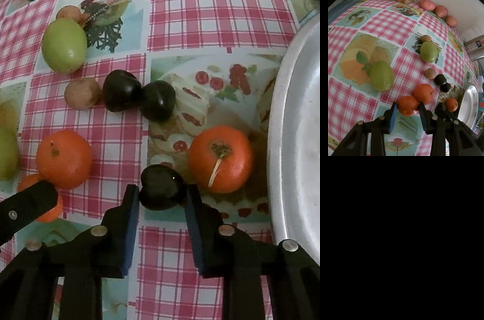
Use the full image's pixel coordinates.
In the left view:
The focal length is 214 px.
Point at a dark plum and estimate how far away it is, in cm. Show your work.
Pixel: (161, 187)
Endpoints: (162, 164), (162, 210)
Size in the image = 210 - 164 = 46 px
Real size ≈ 2.6 cm
Distance from the camera = focal length * real size / size in the image = 214 * 2.6 / 46 = 12.1 cm
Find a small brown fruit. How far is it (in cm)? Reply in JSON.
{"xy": [83, 93], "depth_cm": 13.9}
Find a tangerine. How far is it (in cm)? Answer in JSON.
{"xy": [220, 158], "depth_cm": 9.8}
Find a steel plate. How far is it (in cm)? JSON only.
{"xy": [293, 91], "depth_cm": 10.2}
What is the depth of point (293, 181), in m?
0.107
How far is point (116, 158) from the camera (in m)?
0.145
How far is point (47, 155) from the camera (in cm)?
12.1
